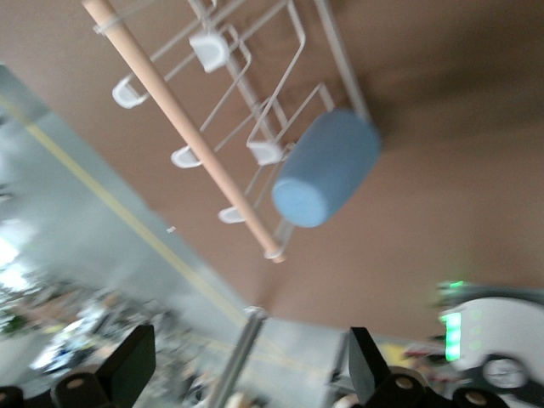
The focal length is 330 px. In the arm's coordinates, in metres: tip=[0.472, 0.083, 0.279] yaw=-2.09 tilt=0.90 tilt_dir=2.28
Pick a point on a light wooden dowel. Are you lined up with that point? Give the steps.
Light wooden dowel: pixel (252, 218)
Going straight down, the gripper lands at: (371, 64)
Error right in the picture ≈ -0.056 m
Error up in the picture ≈ -0.070 m
Picture right, in the arm's axes = (cos(yaw), sin(yaw)) = (cos(-2.09), sin(-2.09)) = (-0.496, -0.868)
Picture up, in the arm's axes = (-sin(yaw), cos(yaw)) = (0.868, -0.496)
Move = error right × picture right + error up × picture up = -0.056 × (-0.496, -0.868) + (-0.070) × (0.868, -0.496) = (-0.033, 0.083) m
New position = tip + move = (0.472, 0.083) + (-0.033, 0.083) = (0.439, 0.166) m
Length of the move = √((-0.033)² + 0.083²) = 0.089 m
Lined up (within 0.02 m)? 0.089 ≥ 0.02, so no
